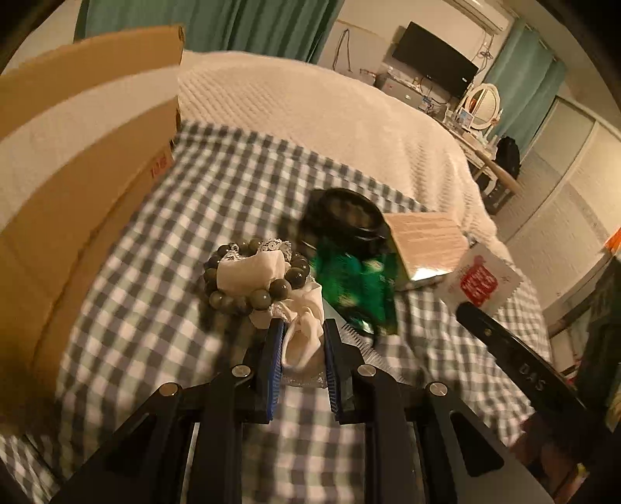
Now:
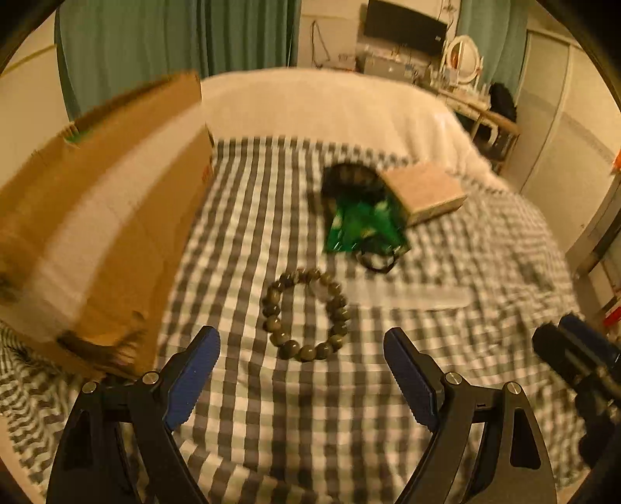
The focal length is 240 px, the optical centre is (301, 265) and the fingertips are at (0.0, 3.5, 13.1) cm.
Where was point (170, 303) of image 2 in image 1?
[70, 347]
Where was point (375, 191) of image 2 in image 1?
[371, 241]
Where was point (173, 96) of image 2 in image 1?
[135, 47]
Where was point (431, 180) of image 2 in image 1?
[440, 240]
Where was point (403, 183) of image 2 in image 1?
[406, 236]
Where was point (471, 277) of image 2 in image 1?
[457, 371]
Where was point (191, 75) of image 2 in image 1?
[174, 26]
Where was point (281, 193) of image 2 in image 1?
[246, 213]
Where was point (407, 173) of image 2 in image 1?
[413, 223]
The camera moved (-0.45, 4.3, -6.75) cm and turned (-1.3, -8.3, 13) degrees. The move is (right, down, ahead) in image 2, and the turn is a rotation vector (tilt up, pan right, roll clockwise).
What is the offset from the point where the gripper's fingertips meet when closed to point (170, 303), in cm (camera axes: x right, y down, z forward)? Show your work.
In image 1: (70, 347)
Lens distortion: too large to triangulate
Depth ≈ 17.6 cm
Right of the camera ≈ -10.9 cm
Down from the camera ≈ 3.2 cm
From the fingertips = (right, down, depth) - fingertips = (-10.9, 3.2, 17.6) - (0.0, 3.5, 13.1) = (-10.9, -0.3, 4.5) cm
Would the fingertips close on that exact spot? no
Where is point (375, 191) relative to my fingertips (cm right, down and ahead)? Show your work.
In image 1: (371, 241)
Lens distortion: too large to triangulate
Depth ≈ 23.7 cm
Right of the camera ≈ 7.9 cm
Down from the camera ≈ -7.9 cm
From the fingertips = (right, down, depth) - fingertips = (7.9, -7.9, 23.7) - (0.0, 3.5, 13.1) = (7.9, -11.4, 10.6) cm
Would the fingertips close on that exact spot? no
